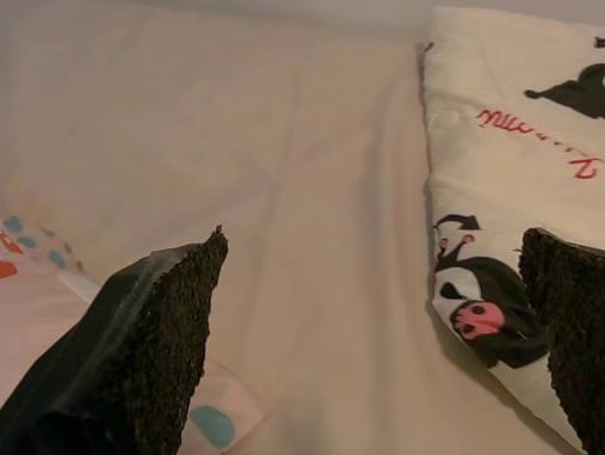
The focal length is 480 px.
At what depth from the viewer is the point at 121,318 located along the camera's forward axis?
6.8 centimetres

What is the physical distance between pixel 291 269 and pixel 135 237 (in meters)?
0.166

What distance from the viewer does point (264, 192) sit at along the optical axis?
0.547 metres

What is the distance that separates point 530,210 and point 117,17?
731 mm

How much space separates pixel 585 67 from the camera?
0.629m

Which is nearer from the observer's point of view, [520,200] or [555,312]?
[555,312]

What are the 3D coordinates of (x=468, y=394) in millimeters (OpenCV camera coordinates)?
(136, 137, 391)

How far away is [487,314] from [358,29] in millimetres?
599

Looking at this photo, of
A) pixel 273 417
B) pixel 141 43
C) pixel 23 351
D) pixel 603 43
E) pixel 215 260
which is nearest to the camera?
pixel 215 260

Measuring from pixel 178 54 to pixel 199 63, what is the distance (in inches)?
1.84

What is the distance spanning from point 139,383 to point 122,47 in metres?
0.821

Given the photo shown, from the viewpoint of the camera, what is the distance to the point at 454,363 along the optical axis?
408 mm

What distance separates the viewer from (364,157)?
0.588m

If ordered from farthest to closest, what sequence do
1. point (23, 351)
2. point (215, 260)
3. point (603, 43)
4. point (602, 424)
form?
point (603, 43) > point (23, 351) > point (215, 260) > point (602, 424)

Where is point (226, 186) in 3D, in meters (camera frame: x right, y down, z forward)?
(-0.086, -0.046, 0.553)

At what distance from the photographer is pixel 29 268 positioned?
339mm

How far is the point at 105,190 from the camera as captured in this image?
54.4 cm

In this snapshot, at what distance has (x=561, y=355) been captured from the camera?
8.8 cm

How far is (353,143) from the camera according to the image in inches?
23.80

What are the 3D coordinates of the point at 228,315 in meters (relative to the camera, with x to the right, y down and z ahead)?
(-0.067, 0.080, 0.446)

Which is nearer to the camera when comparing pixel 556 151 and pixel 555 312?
pixel 555 312

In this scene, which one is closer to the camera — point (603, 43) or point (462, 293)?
point (462, 293)

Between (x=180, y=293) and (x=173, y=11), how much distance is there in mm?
862
